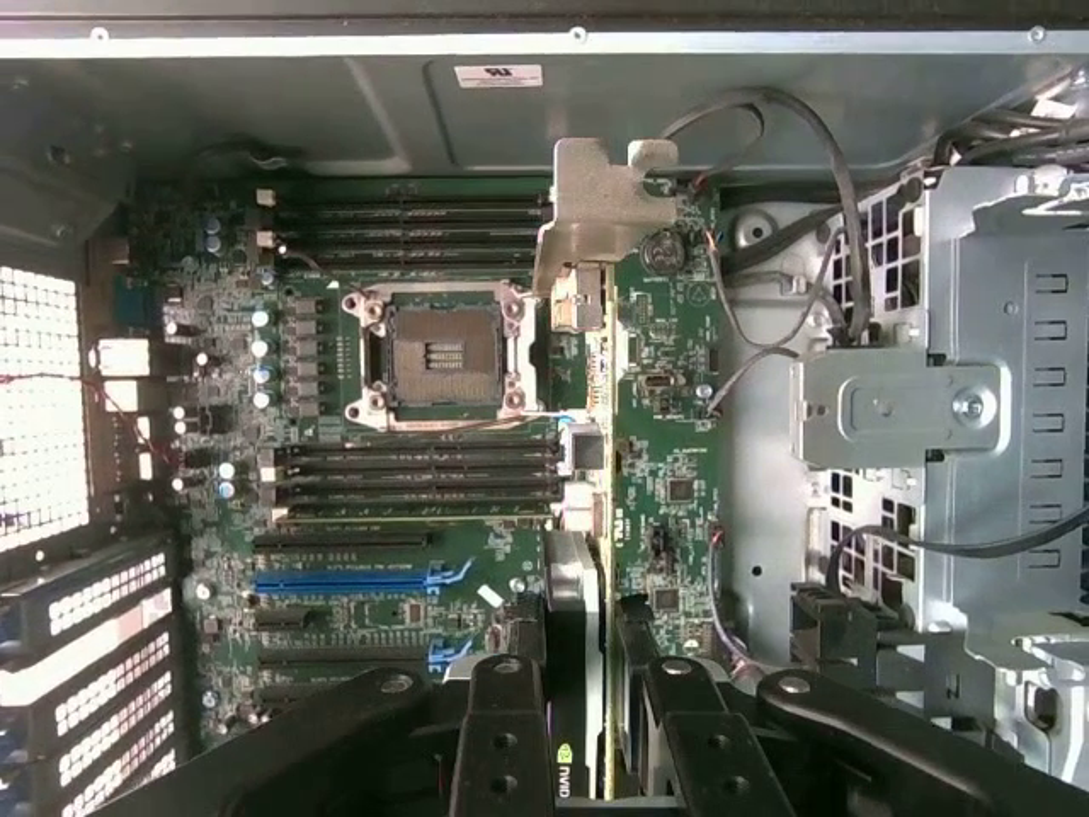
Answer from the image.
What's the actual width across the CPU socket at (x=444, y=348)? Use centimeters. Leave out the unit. 8.5
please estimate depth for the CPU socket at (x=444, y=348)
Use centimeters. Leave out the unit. 34.4
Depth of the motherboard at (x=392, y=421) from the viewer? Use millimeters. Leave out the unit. 345
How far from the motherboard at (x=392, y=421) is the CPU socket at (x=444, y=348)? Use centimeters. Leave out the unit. 4.7
